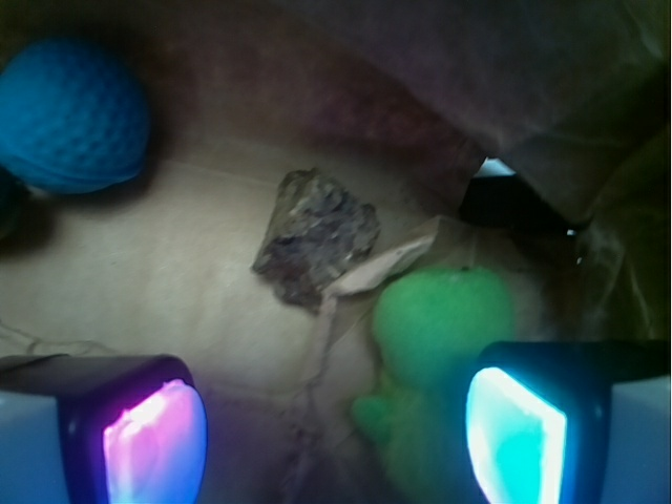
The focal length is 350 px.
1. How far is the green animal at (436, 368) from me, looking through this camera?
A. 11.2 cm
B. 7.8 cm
B. 7.8 cm
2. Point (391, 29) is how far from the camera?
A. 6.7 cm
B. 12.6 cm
A. 6.7 cm
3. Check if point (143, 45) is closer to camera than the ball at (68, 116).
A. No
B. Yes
A. No
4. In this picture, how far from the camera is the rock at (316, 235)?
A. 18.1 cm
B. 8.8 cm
B. 8.8 cm
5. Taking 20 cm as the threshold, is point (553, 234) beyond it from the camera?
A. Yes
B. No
B. No
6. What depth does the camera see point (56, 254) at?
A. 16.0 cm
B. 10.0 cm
B. 10.0 cm
